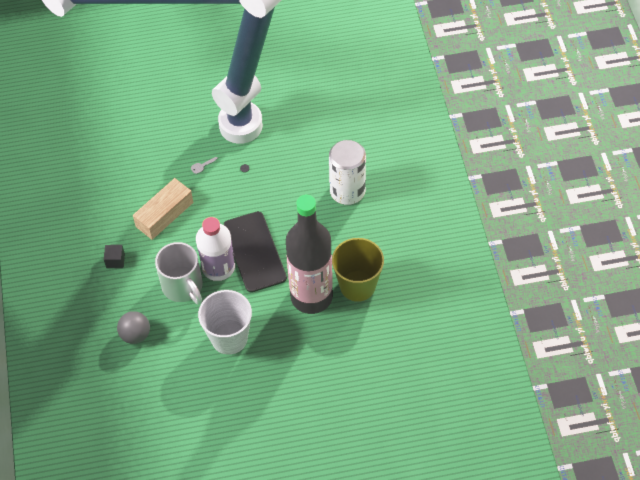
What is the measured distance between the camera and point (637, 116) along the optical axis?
3.352 m

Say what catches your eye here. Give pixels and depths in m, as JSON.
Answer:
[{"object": "bottle", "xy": [215, 250], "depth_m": 2.233}, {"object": "phone", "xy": [255, 252], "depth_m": 2.338}]

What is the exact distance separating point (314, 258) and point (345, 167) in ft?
0.797

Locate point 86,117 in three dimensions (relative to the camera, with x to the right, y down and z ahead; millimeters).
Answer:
(-456, -239, 2518)

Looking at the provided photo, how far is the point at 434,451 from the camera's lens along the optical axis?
2138 mm

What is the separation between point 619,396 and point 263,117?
3.544 feet

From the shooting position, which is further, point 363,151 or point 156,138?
point 156,138

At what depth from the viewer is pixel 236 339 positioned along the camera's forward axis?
7.152ft

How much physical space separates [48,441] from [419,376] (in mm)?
636

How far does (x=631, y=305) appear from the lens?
3061 millimetres

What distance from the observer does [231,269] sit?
2.312 metres

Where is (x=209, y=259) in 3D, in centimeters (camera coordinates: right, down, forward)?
(-19.3, 3.4, 225.6)

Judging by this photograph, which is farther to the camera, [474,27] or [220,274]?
[474,27]

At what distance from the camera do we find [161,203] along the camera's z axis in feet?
7.744

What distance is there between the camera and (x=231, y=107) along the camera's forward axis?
7.813ft

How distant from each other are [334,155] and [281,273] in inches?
9.12

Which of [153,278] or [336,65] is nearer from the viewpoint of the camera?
[153,278]

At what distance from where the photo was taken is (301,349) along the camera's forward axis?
224.2 cm
